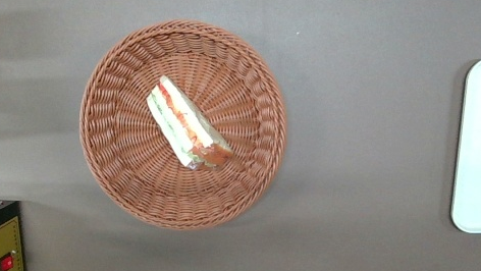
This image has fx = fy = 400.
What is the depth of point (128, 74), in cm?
57.9
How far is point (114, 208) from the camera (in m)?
0.643
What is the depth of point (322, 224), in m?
0.631
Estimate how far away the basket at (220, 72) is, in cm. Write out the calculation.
True span ~ 29.2 cm
Edges: (182, 20), (182, 229)
Apparent span = 229 - 20 = 209 px
Distance = focal length * true span / apparent span = 400 * 29.2 / 209 = 55.9 cm
